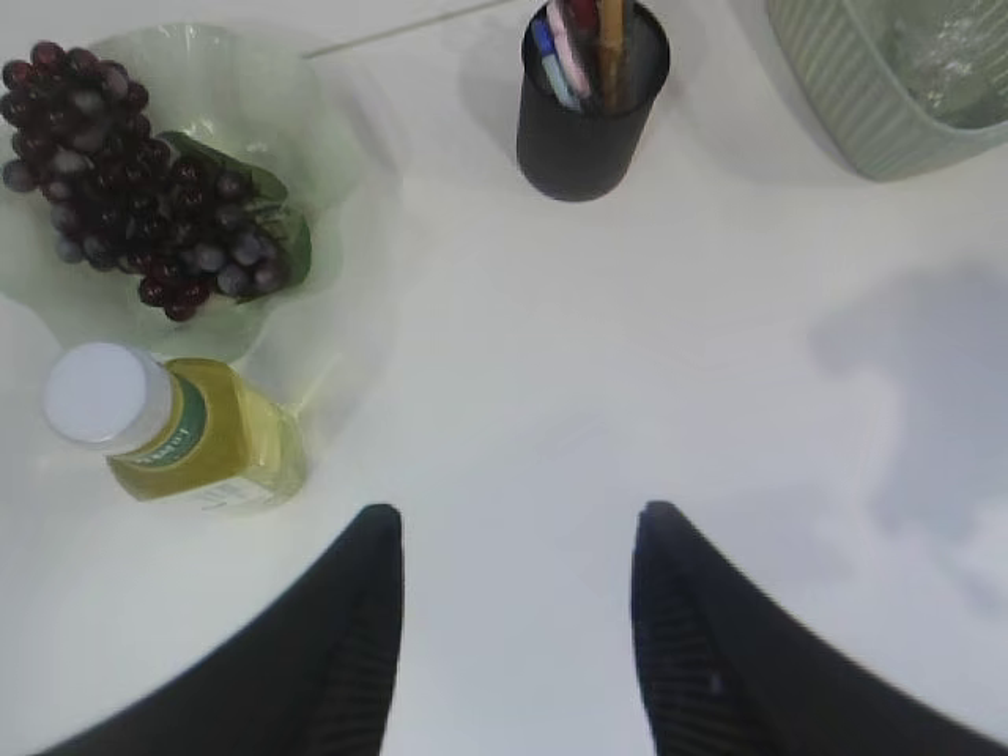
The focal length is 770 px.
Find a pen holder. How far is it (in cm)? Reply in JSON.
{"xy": [575, 156], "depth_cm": 46.2}
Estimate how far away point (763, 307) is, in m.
0.509
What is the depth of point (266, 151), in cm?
51.7
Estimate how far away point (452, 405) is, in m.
0.486
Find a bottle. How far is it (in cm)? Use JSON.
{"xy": [186, 437], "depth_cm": 31.9}
